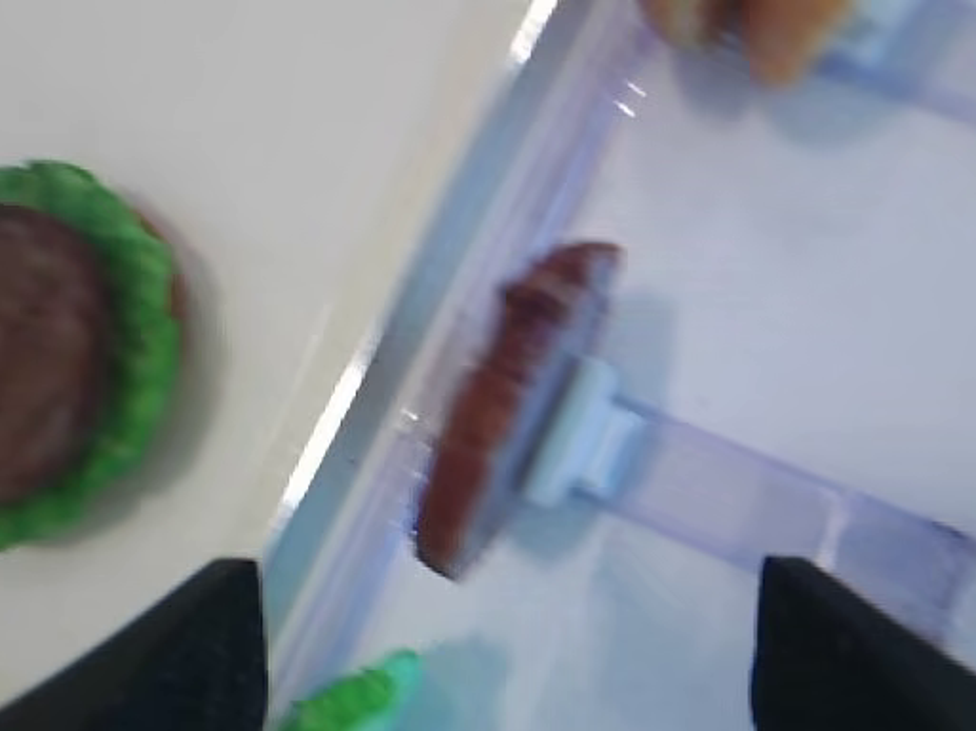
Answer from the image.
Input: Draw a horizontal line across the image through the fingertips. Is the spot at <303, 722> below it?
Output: yes
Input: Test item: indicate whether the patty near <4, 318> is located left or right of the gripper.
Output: left
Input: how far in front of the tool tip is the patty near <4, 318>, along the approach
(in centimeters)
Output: 14.7
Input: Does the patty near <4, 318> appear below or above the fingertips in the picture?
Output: above
